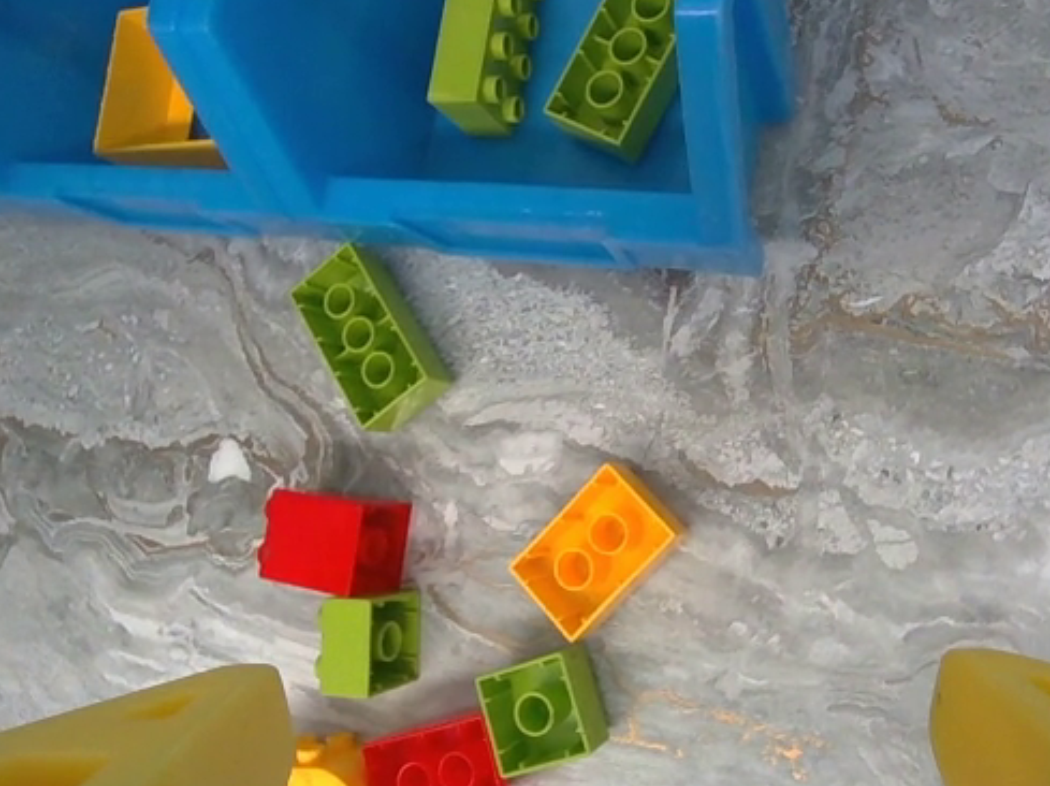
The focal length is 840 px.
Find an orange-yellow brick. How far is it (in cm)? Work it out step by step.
Location: (613, 531)
Edges: (542, 609), (650, 492)
Apparent size = sqrt((650 - 542)^2 + (609 - 492)^2) = 159 px
True size ≈ 5.1 cm
Depth = focal length * true size / apparent size = 840 * 5.1 / 159 = 26.9 cm
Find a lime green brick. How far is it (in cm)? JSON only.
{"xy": [490, 26], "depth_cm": 28.5}
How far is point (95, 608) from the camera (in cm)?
35.3
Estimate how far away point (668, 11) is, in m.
0.274
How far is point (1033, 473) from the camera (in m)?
0.244
